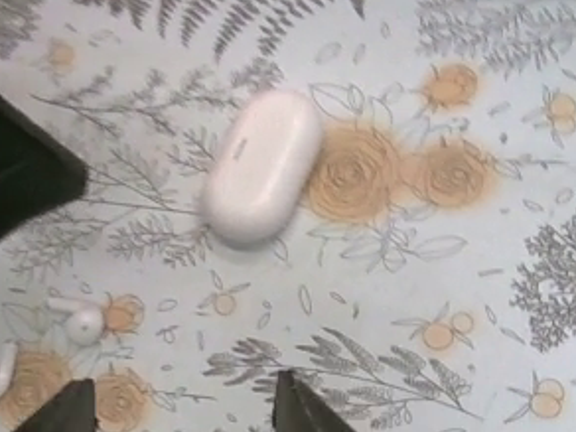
- Estimate depth: pixel (x=533, y=24). (Unit: cm)
- approximately 34.9 centimetres
- Is pixel (x=34, y=190) nearer to the point the photo was taken from than pixel (x=509, y=50)?
- yes
- Give me the range from the camera to pixel (x=148, y=405). (Unit: cm)
- approximately 32.6 centimetres
- Tell me the distance between pixel (x=0, y=379) and pixel (x=340, y=212). (Unit: cm)
- approximately 16.8 centimetres
- What depth does the camera see pixel (x=563, y=52) at, in cm?
- approximately 34.4 centimetres
- Please determine how far apart pixel (x=148, y=405) and pixel (x=509, y=50) are. (Unit: cm)
- approximately 21.5 centimetres
- How far apart are pixel (x=34, y=190) and pixel (x=563, y=52) in real space, point to point, in cm?
- approximately 22.5 centimetres
- Give me the range from the camera to pixel (x=0, y=379). (Unit: cm)
- approximately 33.1 centimetres
